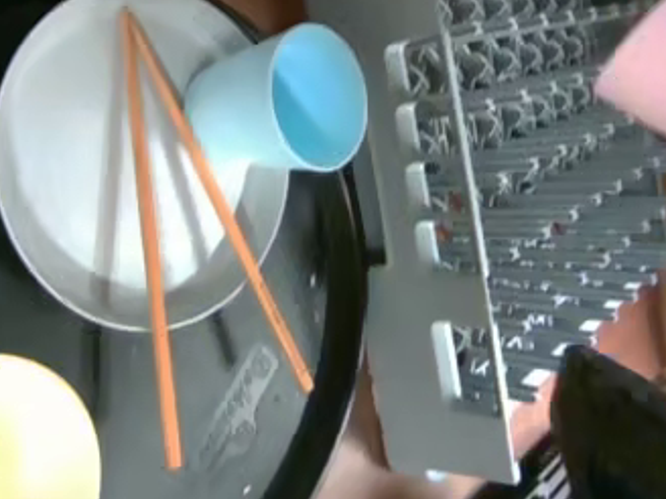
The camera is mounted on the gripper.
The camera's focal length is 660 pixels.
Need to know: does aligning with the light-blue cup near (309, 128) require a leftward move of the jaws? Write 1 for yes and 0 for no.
0

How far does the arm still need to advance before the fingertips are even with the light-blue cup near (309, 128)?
~270 mm

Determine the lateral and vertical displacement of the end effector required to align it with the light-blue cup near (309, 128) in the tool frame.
right by 29 mm / down by 80 mm

